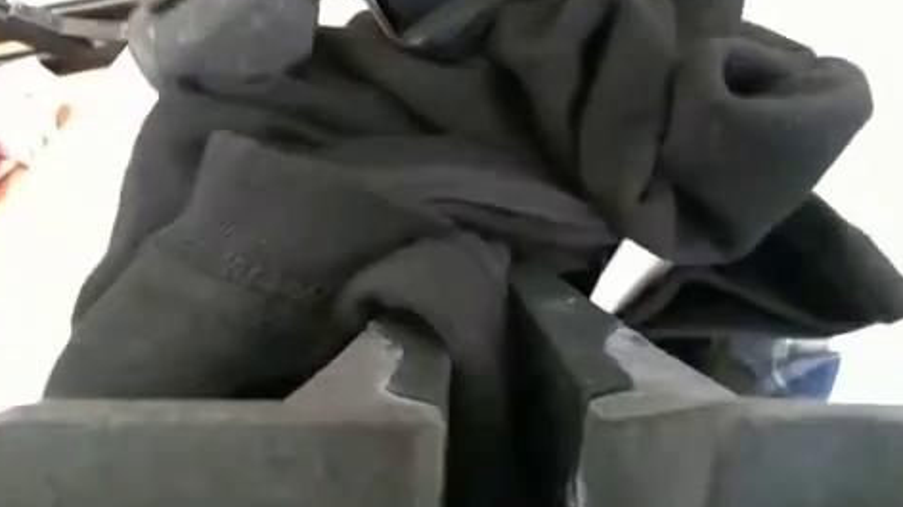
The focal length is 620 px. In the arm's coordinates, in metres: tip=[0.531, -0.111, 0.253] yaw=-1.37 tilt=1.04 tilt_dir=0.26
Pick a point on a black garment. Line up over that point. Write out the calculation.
Black garment: pixel (460, 274)
Spot straight below the gripper: (469, 276)
Error right in the picture: about -0.002 m
Error up in the picture: about -0.013 m
Picture right, in the arm's axes = (cos(yaw), sin(yaw)) = (cos(-1.37), sin(-1.37)) = (0.199, -0.980)
Picture up, in the arm's axes = (-sin(yaw), cos(yaw)) = (0.980, 0.199)
Move = error right * picture right + error up * picture up = -0.002 * (0.199, -0.980) + (-0.013) * (0.980, 0.199) = (-0.013, -0.001) m
Target = tip + move = (0.531, -0.111) + (-0.013, -0.001) = (0.518, -0.112) m
Distance to move = sqrt((-0.013)^2 + (-0.001)^2) = 0.013 m
Lined up before the move (within 0.02 m)? 0.013 < 0.02, so yes
